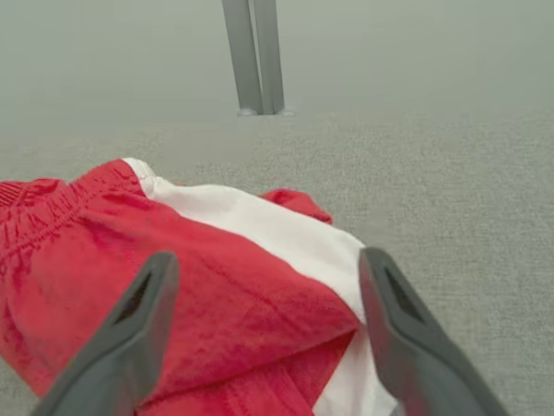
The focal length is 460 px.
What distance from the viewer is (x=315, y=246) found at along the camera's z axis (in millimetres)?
181

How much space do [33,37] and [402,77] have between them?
58.0cm

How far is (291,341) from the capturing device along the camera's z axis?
16.2cm

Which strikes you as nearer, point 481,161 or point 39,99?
point 481,161

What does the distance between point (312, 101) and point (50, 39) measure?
430 millimetres

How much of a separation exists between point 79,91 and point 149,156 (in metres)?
0.479

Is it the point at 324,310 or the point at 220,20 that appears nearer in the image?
the point at 324,310

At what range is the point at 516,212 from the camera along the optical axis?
277 millimetres

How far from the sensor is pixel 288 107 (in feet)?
2.397

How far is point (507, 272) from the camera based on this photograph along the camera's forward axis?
0.239 metres

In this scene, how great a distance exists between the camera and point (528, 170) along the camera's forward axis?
31.4 centimetres

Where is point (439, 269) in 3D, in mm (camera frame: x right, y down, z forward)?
(85, 33, 244)

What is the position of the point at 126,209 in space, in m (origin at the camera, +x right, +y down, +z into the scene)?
(-0.063, 0.001, 0.189)

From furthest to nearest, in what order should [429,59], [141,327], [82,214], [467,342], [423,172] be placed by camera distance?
[429,59] > [423,172] > [467,342] > [82,214] > [141,327]

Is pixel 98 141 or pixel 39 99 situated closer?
pixel 98 141

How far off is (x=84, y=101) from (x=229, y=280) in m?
0.725

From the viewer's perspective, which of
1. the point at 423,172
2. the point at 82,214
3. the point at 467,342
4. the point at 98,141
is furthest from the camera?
the point at 98,141

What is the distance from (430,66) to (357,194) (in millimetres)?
434

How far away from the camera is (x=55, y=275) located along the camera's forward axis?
0.175 metres

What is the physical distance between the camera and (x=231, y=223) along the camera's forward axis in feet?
0.651

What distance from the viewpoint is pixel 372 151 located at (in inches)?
13.81

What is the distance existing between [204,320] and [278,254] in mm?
39

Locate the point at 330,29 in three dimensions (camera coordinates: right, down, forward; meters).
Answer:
(0.074, -0.248, 0.649)
